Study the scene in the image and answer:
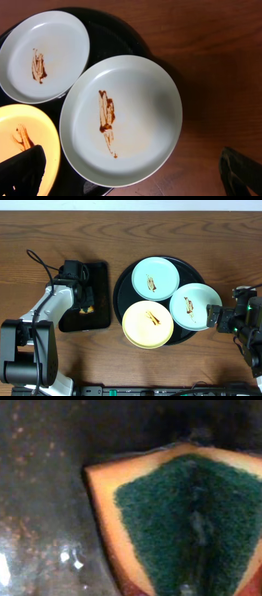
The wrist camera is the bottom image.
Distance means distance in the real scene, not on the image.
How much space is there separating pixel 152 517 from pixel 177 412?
33mm

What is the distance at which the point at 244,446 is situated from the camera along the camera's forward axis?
8.9 centimetres

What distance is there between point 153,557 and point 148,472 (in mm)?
24

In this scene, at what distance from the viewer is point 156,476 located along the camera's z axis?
85mm

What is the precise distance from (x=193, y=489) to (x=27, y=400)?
56mm

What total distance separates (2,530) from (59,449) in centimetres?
3.3

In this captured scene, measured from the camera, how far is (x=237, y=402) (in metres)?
0.087

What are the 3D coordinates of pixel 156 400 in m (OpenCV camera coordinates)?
(0.008, -0.029, 0.091)

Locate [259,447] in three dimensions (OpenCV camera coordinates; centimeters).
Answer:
(4.0, -1.6, 8.8)

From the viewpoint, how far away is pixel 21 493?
4.06 inches

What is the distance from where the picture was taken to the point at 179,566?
81 millimetres

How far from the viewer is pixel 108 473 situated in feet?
0.295

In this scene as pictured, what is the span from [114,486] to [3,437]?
39mm

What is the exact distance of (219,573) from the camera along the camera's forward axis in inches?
3.07

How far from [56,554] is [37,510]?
0.052 feet

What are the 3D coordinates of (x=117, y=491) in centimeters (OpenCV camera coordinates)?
(-0.3, -0.2, 8.7)

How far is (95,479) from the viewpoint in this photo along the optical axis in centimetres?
9.1

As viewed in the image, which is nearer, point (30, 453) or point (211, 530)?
point (211, 530)

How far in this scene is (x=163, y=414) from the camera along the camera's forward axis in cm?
9.1
